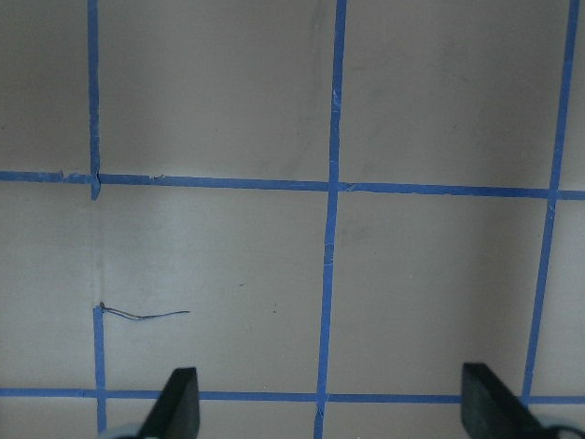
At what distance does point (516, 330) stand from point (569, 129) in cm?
22.7

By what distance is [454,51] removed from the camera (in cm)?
44.1

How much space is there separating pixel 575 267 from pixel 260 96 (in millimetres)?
393

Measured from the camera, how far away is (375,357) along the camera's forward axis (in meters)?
0.49

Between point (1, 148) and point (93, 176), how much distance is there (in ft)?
0.32

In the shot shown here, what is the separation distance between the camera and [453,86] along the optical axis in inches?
17.57

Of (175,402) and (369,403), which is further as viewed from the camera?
(369,403)

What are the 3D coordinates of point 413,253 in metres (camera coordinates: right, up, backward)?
(0.132, -0.037, -0.473)

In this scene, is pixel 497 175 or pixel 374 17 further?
pixel 497 175

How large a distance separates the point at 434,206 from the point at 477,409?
35.4 cm

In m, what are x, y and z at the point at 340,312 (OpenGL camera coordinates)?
(0.053, -0.103, -0.481)

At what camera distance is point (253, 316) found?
18.83 inches

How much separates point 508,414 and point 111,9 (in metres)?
0.47

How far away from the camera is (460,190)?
1.521 ft

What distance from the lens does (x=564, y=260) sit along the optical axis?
47.9 centimetres

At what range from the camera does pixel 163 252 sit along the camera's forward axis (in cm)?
46.4

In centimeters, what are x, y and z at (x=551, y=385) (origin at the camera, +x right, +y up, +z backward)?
(30.3, -19.4, -50.3)

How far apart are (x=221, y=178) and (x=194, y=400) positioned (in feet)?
1.09

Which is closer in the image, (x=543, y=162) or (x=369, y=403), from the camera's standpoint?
(x=543, y=162)

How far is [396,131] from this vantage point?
45.2 centimetres

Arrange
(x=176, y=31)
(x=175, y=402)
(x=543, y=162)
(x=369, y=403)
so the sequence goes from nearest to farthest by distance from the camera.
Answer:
(x=175, y=402) → (x=176, y=31) → (x=543, y=162) → (x=369, y=403)

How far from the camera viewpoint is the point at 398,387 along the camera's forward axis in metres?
0.50

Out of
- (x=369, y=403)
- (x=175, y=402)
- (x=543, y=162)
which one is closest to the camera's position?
(x=175, y=402)
